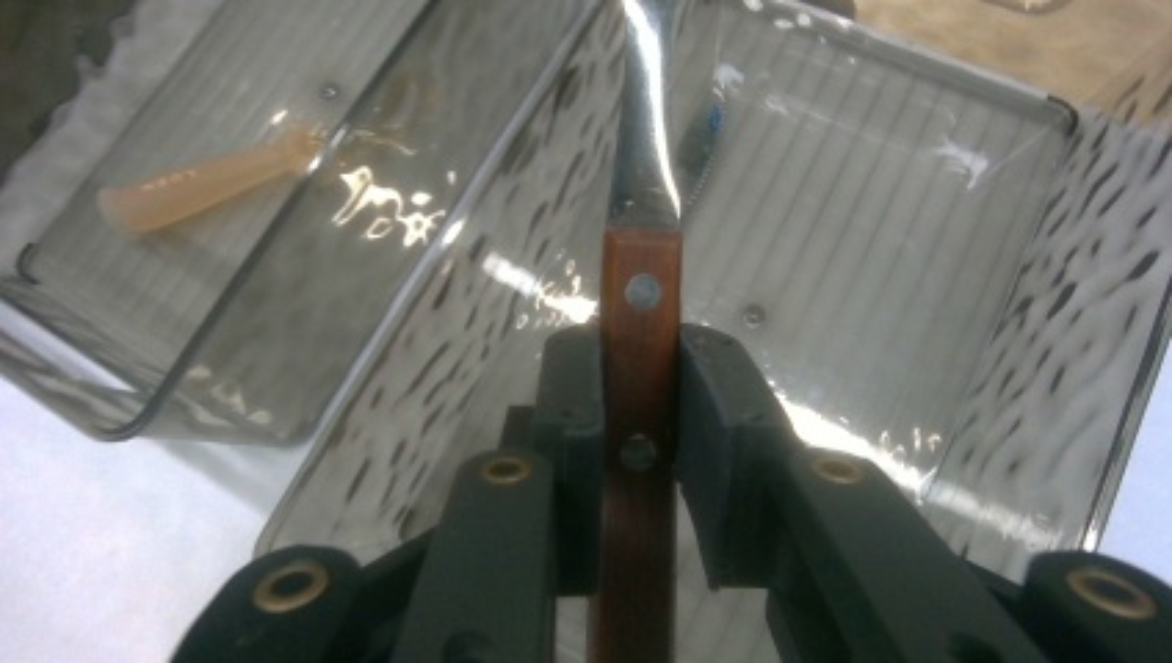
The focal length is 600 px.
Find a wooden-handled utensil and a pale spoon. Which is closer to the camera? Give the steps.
Wooden-handled utensil: at (637, 296), depth ≈ 8.5 cm
Pale spoon: at (208, 178), depth ≈ 23.0 cm
Compare the depths: 8.5 < 23.0
Answer: wooden-handled utensil
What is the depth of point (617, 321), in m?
0.086
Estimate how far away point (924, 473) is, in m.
0.196
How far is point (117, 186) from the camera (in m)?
0.248
